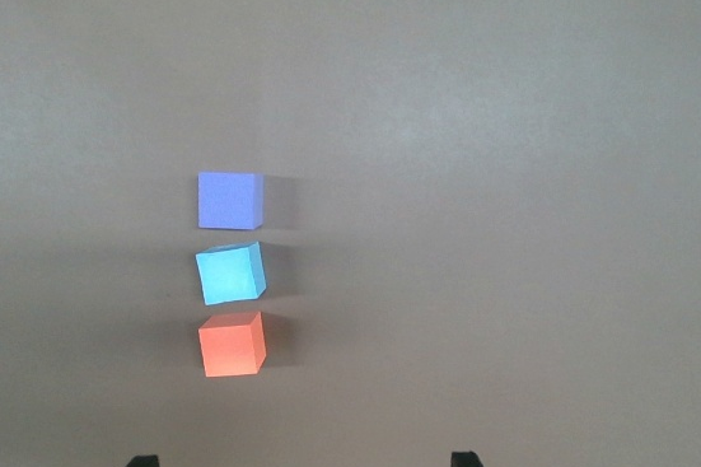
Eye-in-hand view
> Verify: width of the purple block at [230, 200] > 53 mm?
Yep.
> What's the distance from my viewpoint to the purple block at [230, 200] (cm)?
53.8
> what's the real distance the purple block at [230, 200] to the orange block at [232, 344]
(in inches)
6.5
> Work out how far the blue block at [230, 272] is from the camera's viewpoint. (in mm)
551
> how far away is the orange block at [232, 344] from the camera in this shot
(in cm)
57.5
